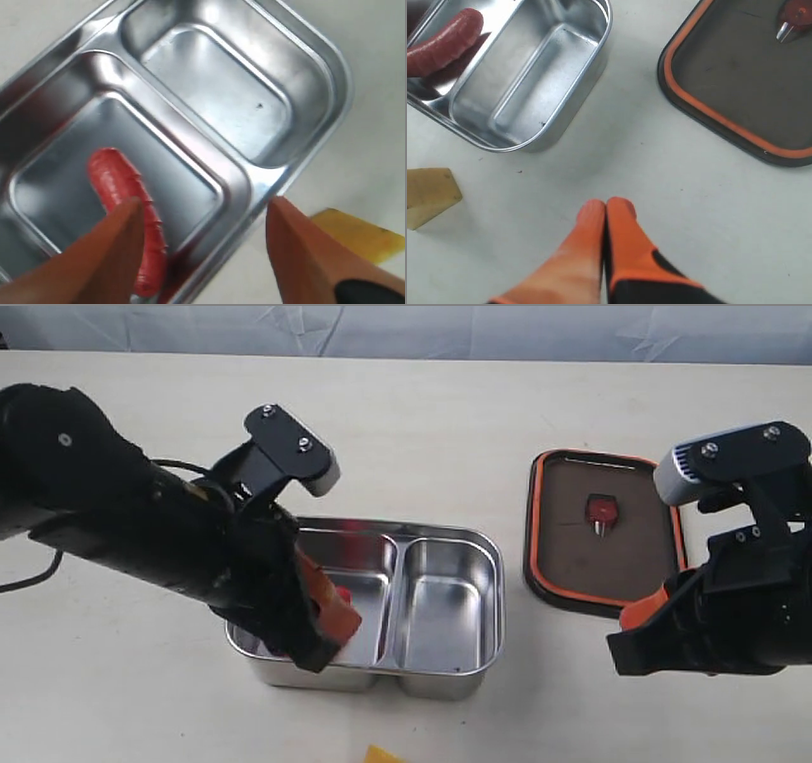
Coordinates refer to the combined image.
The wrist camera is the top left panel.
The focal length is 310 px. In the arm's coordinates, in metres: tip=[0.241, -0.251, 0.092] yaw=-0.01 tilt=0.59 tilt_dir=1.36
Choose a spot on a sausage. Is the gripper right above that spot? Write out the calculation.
Sausage: at (110, 177)
Spot straight below the gripper: (185, 215)
Offset right in the image ~ -0.050 m
Offset up in the image ~ 0.024 m
Image right, in the arm's axes = (cos(yaw), sin(yaw)) = (cos(-0.01), sin(-0.01)) = (1.000, -0.010)
Image up, in the arm's axes = (-sin(yaw), cos(yaw)) = (0.010, 1.000)
Move = offset right * image right + offset up * image up = -0.050 * (1.000, -0.010) + 0.024 * (0.010, 1.000) = (-0.050, 0.025) m
New position = tip + move = (0.241, -0.251) + (-0.050, 0.025) = (0.191, -0.226) m
Length of the move = sqrt((-0.050)**2 + 0.025**2) = 0.056 m
Lined up (within 0.02 m)? 0.056 >= 0.02, so no
